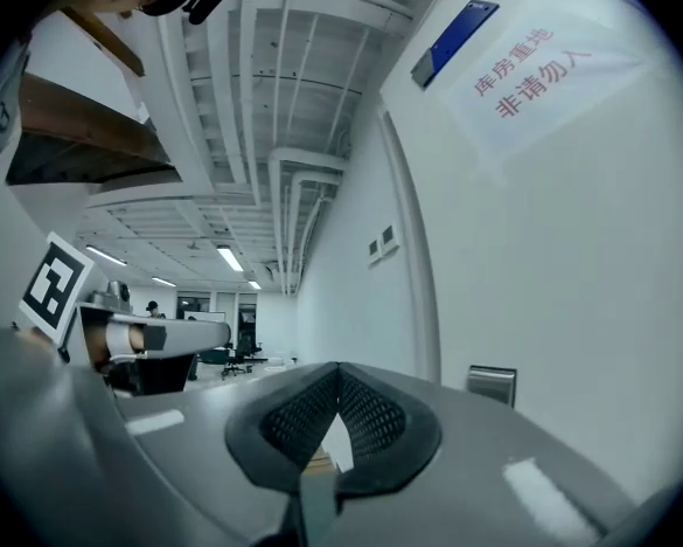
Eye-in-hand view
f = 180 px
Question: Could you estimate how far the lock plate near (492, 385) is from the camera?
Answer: That's 0.165 m.

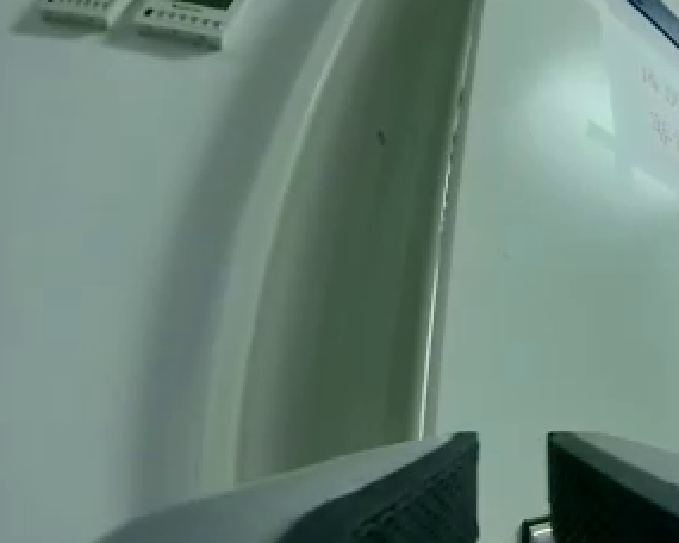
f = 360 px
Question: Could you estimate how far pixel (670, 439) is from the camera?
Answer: That's 0.175 m.

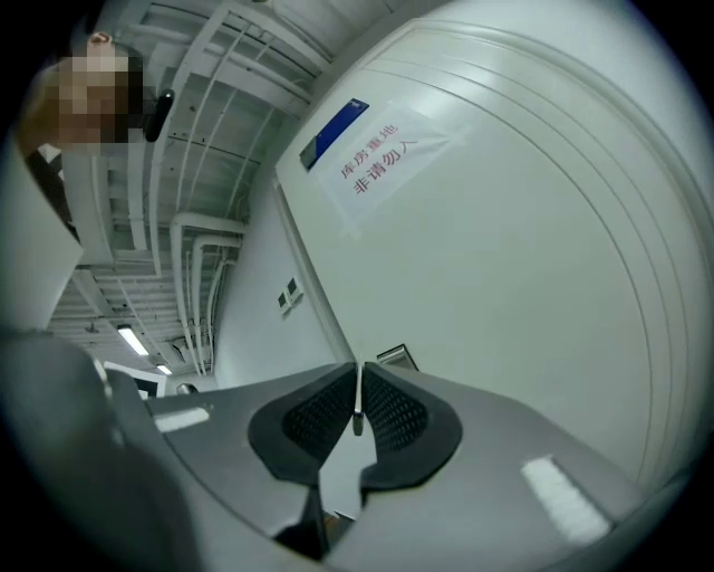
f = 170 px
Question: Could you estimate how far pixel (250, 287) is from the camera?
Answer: That's 0.952 m.

